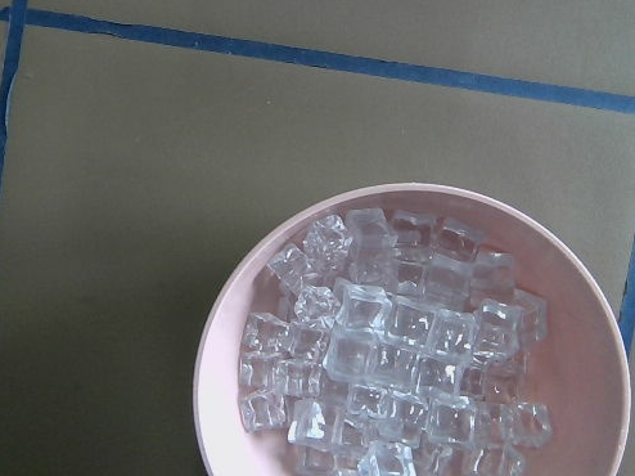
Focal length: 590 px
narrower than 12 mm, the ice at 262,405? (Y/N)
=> N
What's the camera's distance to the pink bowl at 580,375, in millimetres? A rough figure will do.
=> 302 mm
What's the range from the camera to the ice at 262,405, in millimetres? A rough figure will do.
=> 326 mm
